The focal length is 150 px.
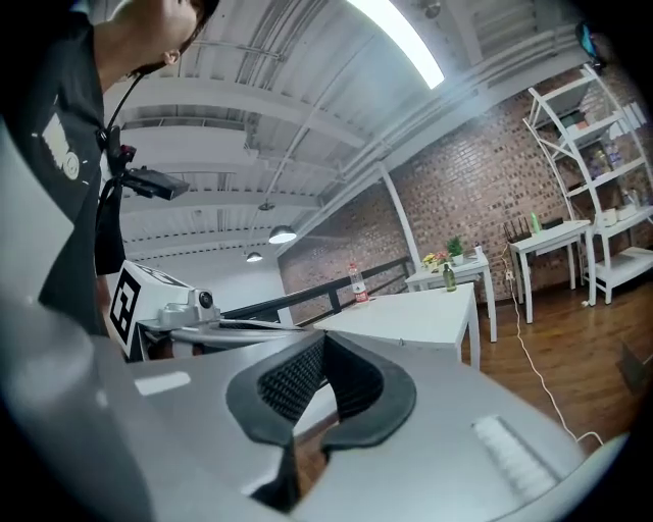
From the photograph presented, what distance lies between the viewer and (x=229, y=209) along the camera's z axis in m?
2.852

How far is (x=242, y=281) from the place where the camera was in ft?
16.643

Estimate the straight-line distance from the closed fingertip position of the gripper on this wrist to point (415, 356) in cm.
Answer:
50.9

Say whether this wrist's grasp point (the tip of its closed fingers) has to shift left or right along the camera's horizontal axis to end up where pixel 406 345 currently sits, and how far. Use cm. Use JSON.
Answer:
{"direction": "right", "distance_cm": 26.0}

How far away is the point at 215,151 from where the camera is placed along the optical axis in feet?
3.919

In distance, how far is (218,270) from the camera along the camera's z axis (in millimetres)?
4680

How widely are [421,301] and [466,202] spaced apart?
5.390ft

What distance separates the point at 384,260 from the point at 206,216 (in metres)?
3.677

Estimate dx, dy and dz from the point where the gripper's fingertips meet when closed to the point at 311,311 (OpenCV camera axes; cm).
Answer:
(-53.2, 163.5, 449.9)

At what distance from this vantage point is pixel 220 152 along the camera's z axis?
1240 millimetres

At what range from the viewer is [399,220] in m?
2.180

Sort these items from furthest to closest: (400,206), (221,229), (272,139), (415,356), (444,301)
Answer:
(221,229) > (400,206) > (272,139) > (444,301) > (415,356)

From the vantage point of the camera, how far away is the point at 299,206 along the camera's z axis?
307.0 centimetres

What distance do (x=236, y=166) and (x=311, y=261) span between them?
2.958m

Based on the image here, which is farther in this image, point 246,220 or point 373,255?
point 246,220

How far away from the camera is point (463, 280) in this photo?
1.061m

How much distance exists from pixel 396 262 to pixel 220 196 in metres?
2.898

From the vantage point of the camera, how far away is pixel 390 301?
3.071ft

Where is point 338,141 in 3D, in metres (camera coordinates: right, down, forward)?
(0.133, -1.698, 1.946)

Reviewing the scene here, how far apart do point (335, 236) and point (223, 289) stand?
4.288 metres

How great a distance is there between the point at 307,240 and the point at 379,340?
12.540ft

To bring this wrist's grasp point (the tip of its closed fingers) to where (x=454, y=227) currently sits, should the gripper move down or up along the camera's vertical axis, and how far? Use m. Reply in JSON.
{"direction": "up", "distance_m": 0.420}

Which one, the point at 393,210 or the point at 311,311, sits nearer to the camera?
the point at 393,210

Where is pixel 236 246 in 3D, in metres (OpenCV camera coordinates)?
(-3.333, -0.389, 5.044)

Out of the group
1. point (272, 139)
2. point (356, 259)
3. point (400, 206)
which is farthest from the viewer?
point (356, 259)

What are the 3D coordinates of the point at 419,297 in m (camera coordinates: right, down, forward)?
(0.516, 0.229, 0.791)

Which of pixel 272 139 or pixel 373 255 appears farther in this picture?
pixel 373 255
